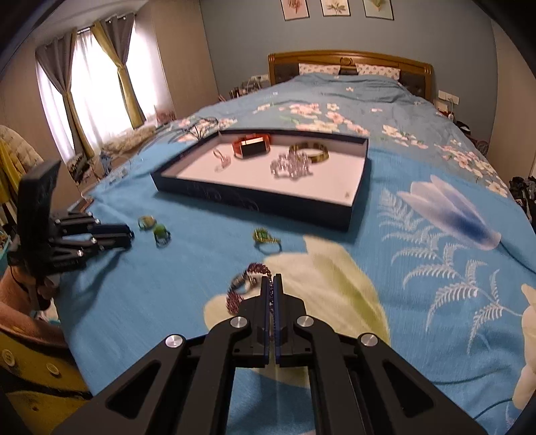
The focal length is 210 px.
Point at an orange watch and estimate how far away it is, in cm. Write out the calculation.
Pixel: (254, 145)
Edge pixels: (233, 150), (270, 141)
Apparent size = √((270 - 233)² + (150 - 141)²) = 38 px
Physical size ≈ 6.3 cm
Depth = focal length · physical size / apparent size = 210 · 6.3 / 38 = 34.8 cm
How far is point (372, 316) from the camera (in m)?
0.123
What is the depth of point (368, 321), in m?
0.121
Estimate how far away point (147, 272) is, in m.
0.182
